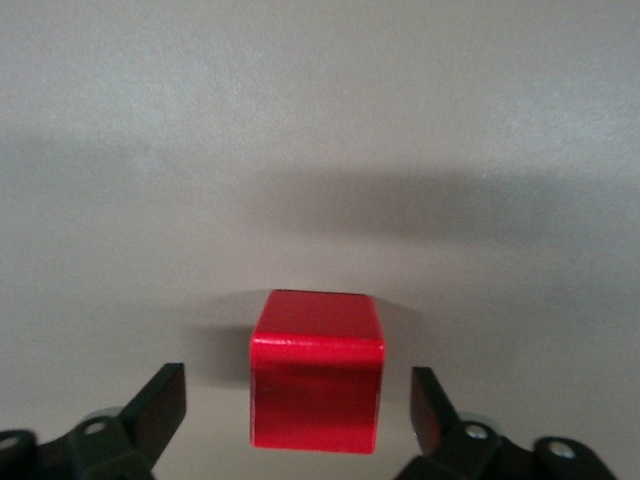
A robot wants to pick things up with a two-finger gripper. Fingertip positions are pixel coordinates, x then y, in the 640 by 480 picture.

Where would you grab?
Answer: [[239, 353], [398, 360]]

